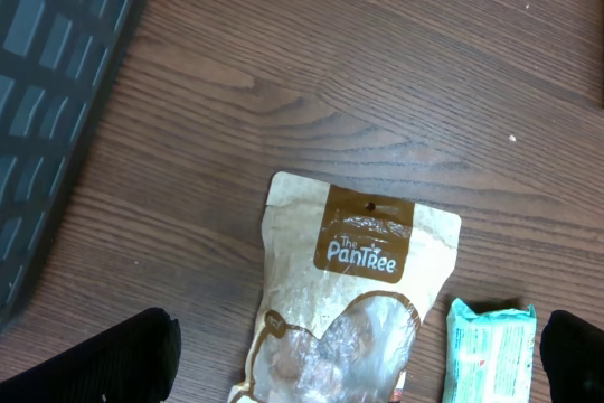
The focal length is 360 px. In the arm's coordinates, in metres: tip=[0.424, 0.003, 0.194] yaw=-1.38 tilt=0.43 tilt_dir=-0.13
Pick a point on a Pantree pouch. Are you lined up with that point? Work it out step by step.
Pantree pouch: pixel (361, 247)
Going straight down, the gripper lands at: (313, 236)
Gap right in the image ≈ 0.035 m
Gap up in the image ≈ -0.009 m
Image right, in the arm's axes = (cos(yaw), sin(yaw)) = (cos(-1.38), sin(-1.38)) = (0.190, -0.982)
Image up, in the arm's axes = (-sin(yaw), cos(yaw)) = (0.982, 0.190)
Move = gap right × image right + gap up × image up = 0.035 × (0.190, -0.982) + (-0.009) × (0.982, 0.190) = (-0.002, -0.036) m
New position = tip + move = (0.424, 0.003) + (-0.002, -0.036) = (0.422, -0.033) m
Length of the move = √((-0.002)² + (-0.036)²) = 0.036 m
Lined up (within 0.02 m)? 0.036 ≥ 0.02, so no
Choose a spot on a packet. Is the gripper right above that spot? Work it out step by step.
Packet: pixel (490, 337)
Going straight down, the gripper lands at: (313, 236)
Gap right in the image ≈ 0.141 m
Gap up in the image ≈ -0.083 m
Image right, in the arm's axes = (cos(yaw), sin(yaw)) = (cos(-1.38), sin(-1.38)) = (0.190, -0.982)
Image up, in the arm's axes = (-sin(yaw), cos(yaw)) = (0.982, 0.190)
Move = gap right × image right + gap up × image up = 0.141 × (0.190, -0.982) + (-0.083) × (0.982, 0.190) = (-0.055, -0.154) m
New position = tip + move = (0.424, 0.003) + (-0.055, -0.154) = (0.369, -0.151) m
Length of the move = √((-0.055)² + (-0.154)²) = 0.164 m
Lined up (within 0.02 m)? 0.164 ≥ 0.02, so no
